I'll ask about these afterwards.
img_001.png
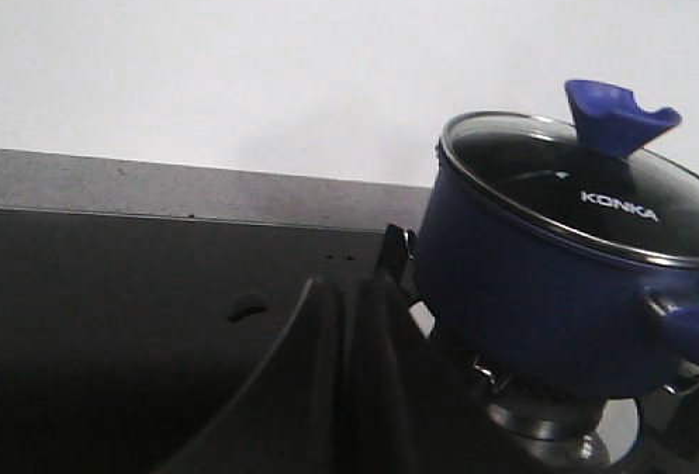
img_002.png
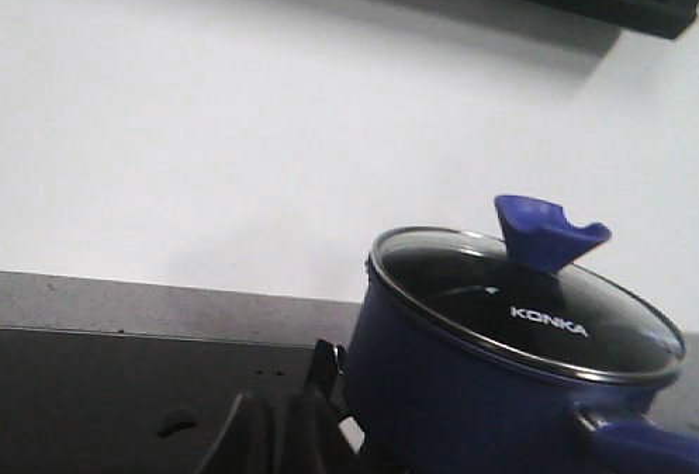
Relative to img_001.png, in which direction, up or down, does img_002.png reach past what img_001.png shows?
up

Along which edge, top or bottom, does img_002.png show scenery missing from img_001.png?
top

